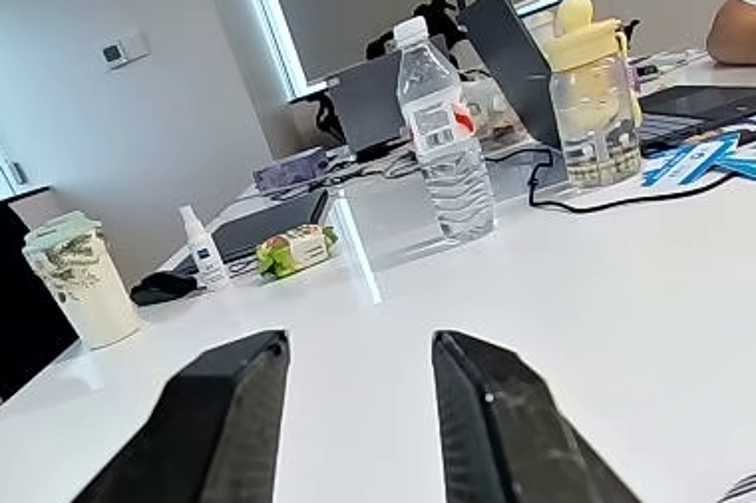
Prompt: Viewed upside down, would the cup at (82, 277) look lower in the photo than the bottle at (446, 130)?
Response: No.

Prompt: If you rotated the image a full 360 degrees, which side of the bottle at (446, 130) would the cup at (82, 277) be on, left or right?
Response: Left.

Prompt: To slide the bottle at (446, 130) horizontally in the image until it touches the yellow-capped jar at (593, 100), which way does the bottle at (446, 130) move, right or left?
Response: Right.

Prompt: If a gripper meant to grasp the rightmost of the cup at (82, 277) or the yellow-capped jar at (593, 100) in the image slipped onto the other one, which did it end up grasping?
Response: The cup.

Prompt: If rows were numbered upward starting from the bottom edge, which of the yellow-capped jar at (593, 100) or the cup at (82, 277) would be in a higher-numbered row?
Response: The yellow-capped jar.

